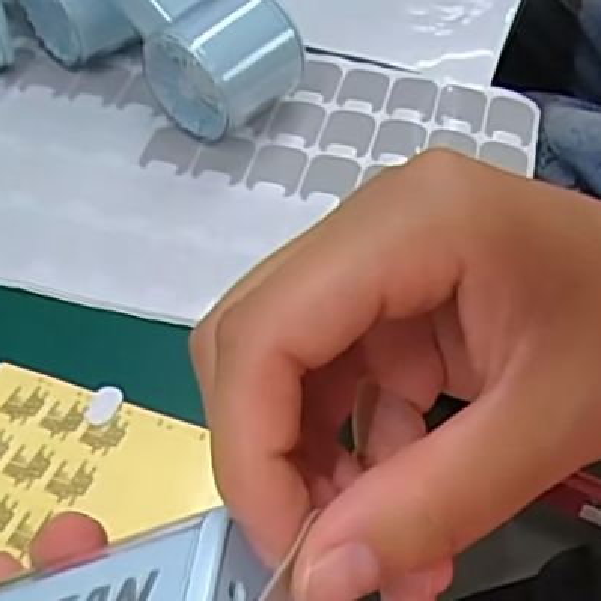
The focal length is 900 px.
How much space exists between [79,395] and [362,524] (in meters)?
0.216

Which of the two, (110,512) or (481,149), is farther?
(481,149)

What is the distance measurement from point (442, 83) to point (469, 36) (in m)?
0.078

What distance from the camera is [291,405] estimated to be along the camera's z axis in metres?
0.155

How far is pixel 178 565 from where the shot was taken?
0.540 feet

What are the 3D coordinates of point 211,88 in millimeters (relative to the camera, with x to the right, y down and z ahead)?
(-40, -97, 413)

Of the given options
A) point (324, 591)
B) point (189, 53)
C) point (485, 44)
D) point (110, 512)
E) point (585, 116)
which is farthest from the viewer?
point (585, 116)

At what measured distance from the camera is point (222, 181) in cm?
42.5

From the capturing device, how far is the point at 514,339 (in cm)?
16.0

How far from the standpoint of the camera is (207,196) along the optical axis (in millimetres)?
418

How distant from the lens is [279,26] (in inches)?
16.68

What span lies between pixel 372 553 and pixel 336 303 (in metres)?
0.042

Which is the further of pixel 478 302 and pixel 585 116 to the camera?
pixel 585 116

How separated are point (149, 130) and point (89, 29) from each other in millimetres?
56

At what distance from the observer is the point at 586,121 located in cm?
72.9

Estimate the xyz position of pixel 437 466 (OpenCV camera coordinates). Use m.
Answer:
(0.024, 0.029, 0.154)

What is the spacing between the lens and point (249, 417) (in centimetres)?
15.3

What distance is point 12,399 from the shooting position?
343 millimetres

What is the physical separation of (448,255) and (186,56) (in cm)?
28.7

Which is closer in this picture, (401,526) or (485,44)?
(401,526)

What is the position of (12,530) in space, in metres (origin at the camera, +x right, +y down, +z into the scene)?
(-0.095, 0.076, 0.305)

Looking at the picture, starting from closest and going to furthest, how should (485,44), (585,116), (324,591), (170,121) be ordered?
(324,591) < (170,121) < (485,44) < (585,116)
